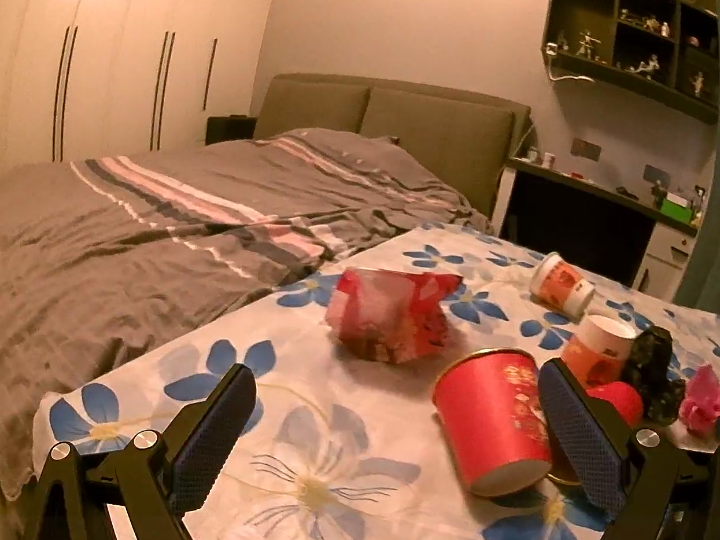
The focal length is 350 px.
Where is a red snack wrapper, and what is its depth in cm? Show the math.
Pixel: (387, 316)
Edges: (327, 311), (446, 321)
Span in the image = √((446 − 327)² + (321 − 311)²) = 119 px
Real span ≈ 10.5 cm
Distance from the camera = focal length × real span ÷ span in the image = 350 × 10.5 ÷ 119 = 30.9 cm
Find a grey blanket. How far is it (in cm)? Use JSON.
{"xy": [94, 262], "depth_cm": 50.8}
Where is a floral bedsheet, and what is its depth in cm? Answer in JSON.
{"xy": [338, 526], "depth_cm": 15.2}
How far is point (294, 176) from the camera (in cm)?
150.6
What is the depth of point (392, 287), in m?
0.27
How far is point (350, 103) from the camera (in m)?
2.00
